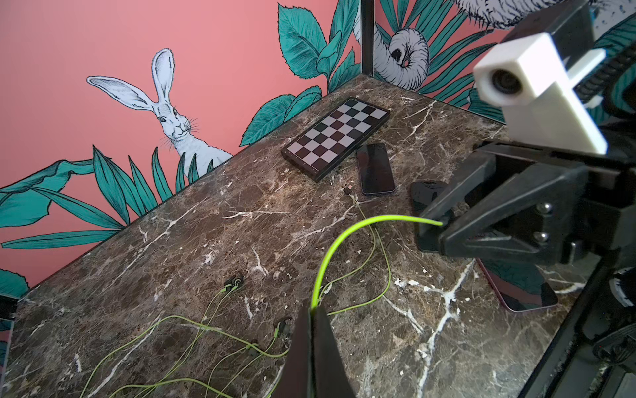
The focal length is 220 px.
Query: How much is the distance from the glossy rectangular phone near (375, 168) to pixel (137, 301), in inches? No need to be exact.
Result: Approximately 22 inches
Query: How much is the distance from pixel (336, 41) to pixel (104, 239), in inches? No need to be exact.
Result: Approximately 34 inches
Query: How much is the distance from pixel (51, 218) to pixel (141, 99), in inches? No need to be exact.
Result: Approximately 13 inches
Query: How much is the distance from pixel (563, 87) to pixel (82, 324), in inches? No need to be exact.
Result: Approximately 29 inches
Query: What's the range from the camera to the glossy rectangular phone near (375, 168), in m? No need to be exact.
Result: Approximately 0.52 metres
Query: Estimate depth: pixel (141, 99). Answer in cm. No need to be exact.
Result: Approximately 50 centimetres
